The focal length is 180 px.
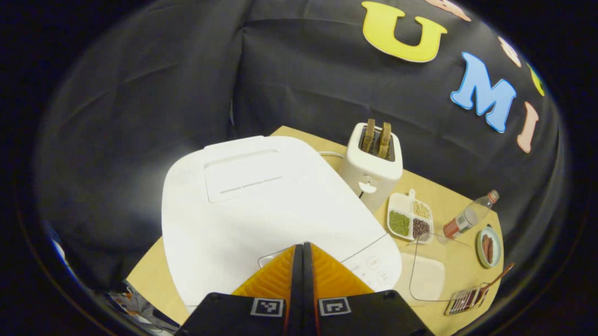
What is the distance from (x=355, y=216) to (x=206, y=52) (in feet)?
2.721

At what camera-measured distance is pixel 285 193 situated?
0.719ft

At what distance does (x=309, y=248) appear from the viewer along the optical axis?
13.8 centimetres

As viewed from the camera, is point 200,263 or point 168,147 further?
point 168,147

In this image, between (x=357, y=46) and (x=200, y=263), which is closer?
(x=200, y=263)

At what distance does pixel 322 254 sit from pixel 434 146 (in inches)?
30.35

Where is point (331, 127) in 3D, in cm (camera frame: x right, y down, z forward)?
(14.6, -20.8, 77.6)

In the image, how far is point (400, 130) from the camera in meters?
0.647

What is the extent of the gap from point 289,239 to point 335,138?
0.700m

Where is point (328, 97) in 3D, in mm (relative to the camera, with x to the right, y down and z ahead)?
(126, -339, 690)

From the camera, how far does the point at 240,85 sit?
0.806m

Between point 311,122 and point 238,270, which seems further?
point 311,122

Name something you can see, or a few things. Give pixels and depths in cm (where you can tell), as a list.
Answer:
- clear rice container (425, 274)
- spoon (493, 281)
- bottle (466, 218)
- white rice cooker (255, 194): 21.2 cm
- toaster (372, 157): 39.1 cm
- outlined button (271, 258)

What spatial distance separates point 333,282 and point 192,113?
0.830 m

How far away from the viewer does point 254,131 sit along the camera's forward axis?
3.186ft

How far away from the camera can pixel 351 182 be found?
0.403m

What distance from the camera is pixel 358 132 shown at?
50.4 centimetres

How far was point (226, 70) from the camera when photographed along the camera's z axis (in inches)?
25.91
